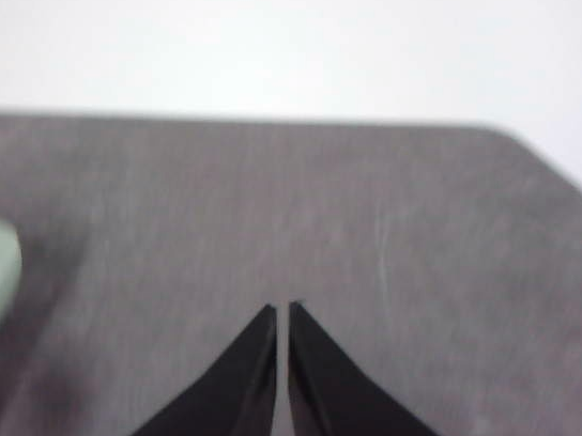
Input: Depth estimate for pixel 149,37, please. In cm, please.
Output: 66.7 cm
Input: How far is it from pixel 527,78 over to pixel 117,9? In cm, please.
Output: 61.2 cm
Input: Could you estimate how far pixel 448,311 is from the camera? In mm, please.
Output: 400 mm
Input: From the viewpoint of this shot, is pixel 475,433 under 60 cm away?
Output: Yes
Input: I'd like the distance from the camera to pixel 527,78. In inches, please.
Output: 29.4 in
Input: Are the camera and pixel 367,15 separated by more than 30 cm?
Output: Yes
